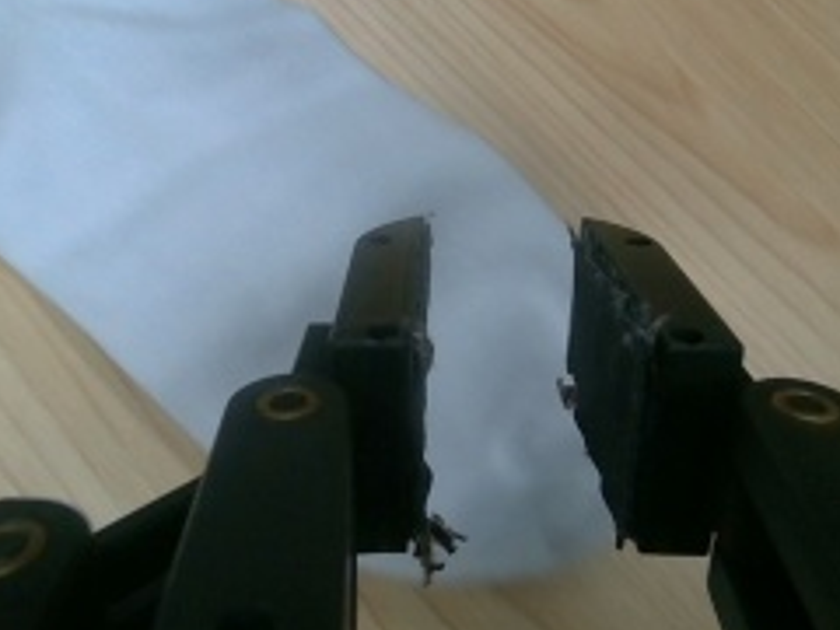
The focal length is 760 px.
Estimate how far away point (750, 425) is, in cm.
6.8
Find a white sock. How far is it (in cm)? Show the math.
Location: (57, 64)
Edges: (91, 330), (330, 37)
Apparent size = √((330 − 91)² + (330 − 37)²) = 378 px
Real size ≈ 8.1 cm
Distance = focal length × real size / apparent size = 760 × 8.1 / 378 = 16.3 cm
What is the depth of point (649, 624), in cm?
15.7
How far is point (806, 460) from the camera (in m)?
0.063
